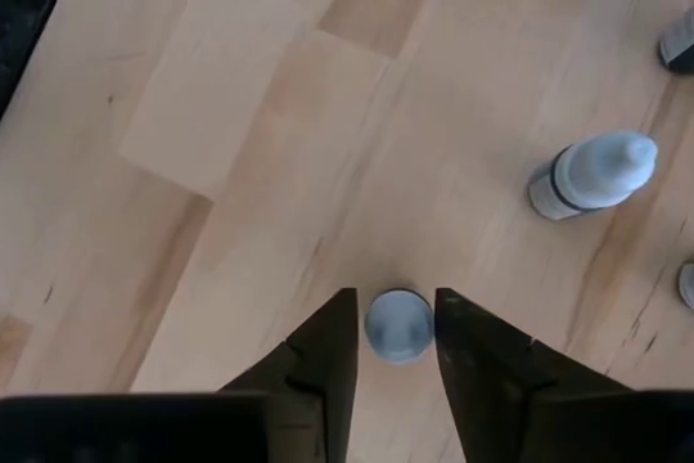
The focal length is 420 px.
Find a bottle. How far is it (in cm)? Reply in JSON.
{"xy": [594, 174], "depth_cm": 9.5}
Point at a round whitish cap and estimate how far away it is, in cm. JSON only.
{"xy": [400, 314], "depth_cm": 9.7}
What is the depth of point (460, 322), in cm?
8.3
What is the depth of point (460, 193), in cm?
13.7
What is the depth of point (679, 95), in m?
0.130
